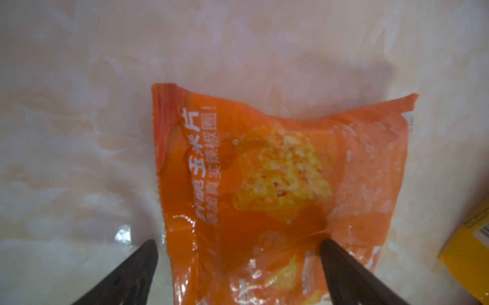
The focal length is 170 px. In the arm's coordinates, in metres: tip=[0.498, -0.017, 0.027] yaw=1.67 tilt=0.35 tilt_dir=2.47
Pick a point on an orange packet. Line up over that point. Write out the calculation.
Orange packet: at (277, 171)
Spot straight below the gripper: (236, 251)
Offset right in the image ~ 0.012 m
Offset up in the image ~ 0.048 m
Image right, in the arm's axes = (cos(yaw), sin(yaw)) = (cos(1.67), sin(1.67)) = (-0.099, 0.995)
Image up, in the arm's axes = (-sin(yaw), cos(yaw)) = (-0.995, -0.099)
Move = offset right * image right + offset up * image up = 0.012 * (-0.099, 0.995) + 0.048 * (-0.995, -0.099) = (-0.049, 0.007) m
Target = tip + move = (0.498, -0.017) + (-0.049, 0.007) = (0.449, -0.010) m
Distance to move = sqrt((-0.049)**2 + 0.007**2) = 0.049 m
Lined up already (within 0.02 m)? 0.049 >= 0.02, so no
